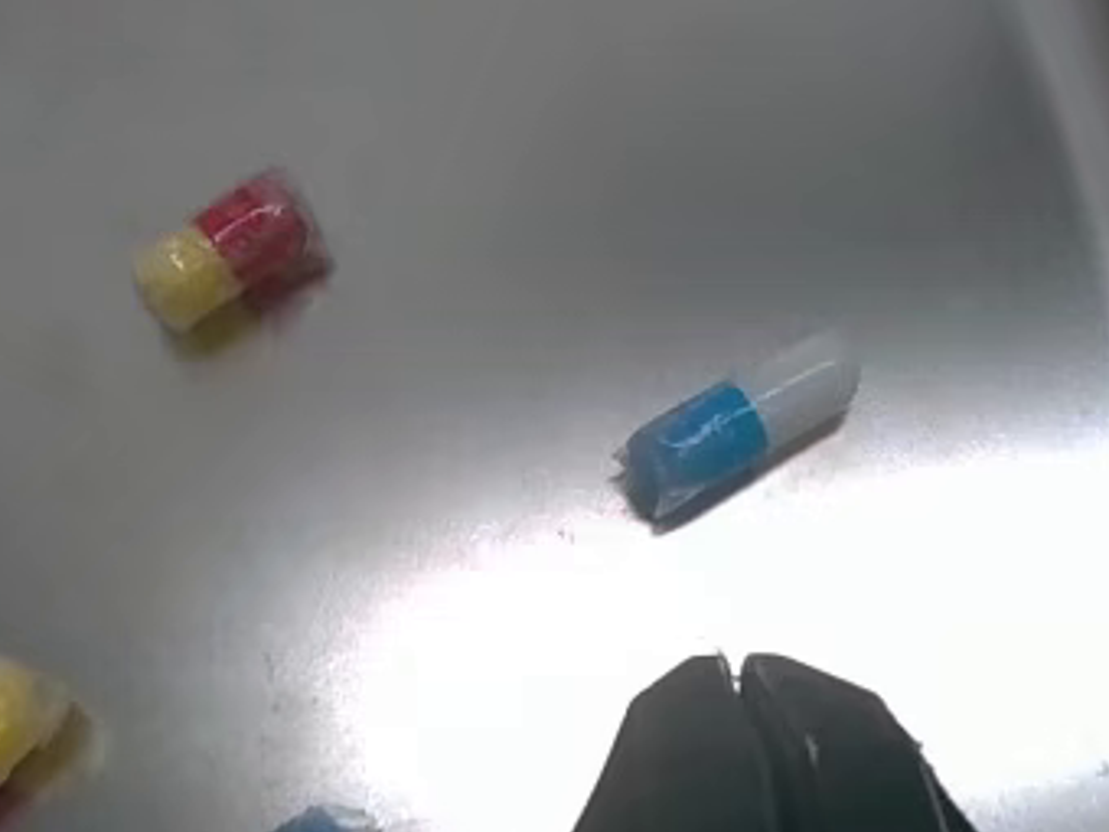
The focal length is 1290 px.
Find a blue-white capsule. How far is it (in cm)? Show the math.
Position in the image: (751, 416)
Opposite edges: (628, 489), (854, 357)
Apparent size = √((854 − 628)² + (489 − 357)²) = 262 px
True size ≈ 2.4 cm
Distance from the camera = focal length × true size / apparent size = 1290 × 2.4 / 262 = 11.8 cm
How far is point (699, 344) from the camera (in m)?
0.121
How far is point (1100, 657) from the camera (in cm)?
10.9
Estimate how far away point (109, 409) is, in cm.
11.8
